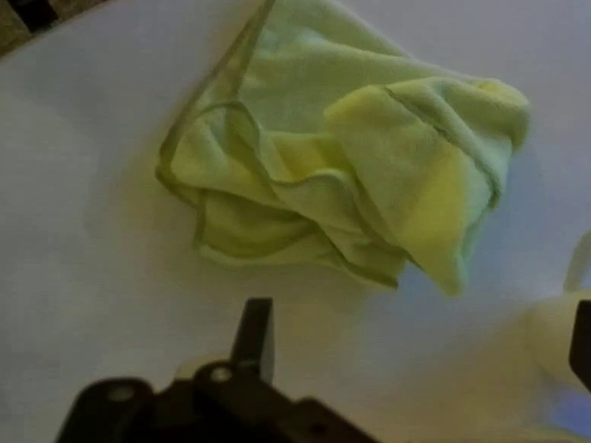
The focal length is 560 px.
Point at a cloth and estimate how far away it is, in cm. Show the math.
Pixel: (338, 146)
Endpoints: (198, 90), (478, 232)
Size in the image = √((478 − 198)² + (232 − 90)²) = 314 px
Physical size ≈ 19.5 cm
Depth = focal length × physical size ÷ size in the image = 560 × 19.5 ÷ 314 = 34.8 cm
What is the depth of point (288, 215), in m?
0.353
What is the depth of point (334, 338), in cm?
36.9
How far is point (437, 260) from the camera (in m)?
0.318
